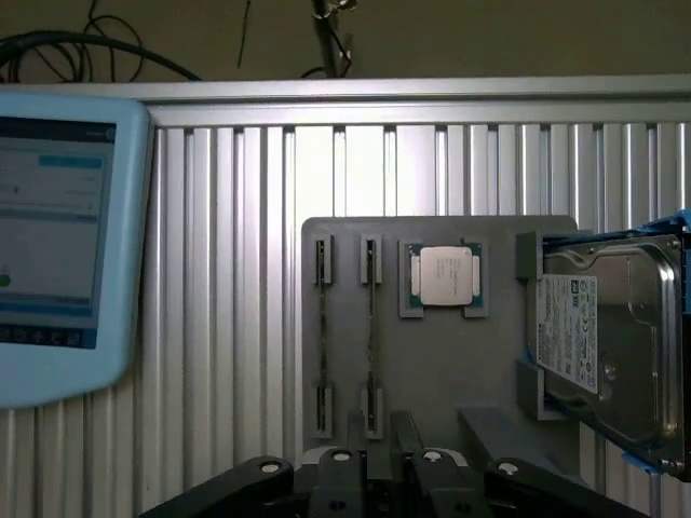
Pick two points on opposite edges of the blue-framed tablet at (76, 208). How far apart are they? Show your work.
Real span ≈ 21.5 cm
Edges: (76, 96), (76, 394)
Span in the image = 394 − 96 = 298 px
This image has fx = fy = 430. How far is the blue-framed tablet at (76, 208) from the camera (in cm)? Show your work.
Depth = focal length × real span / span in the image = 430 × 21.5 / 298 = 31.0 cm
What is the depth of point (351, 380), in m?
0.321
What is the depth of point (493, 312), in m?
0.318
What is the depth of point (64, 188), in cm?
30.7
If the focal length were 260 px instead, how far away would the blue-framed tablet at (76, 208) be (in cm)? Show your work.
Depth = focal length × real span / span in the image = 260 × 21.5 / 298 = 18.8 cm
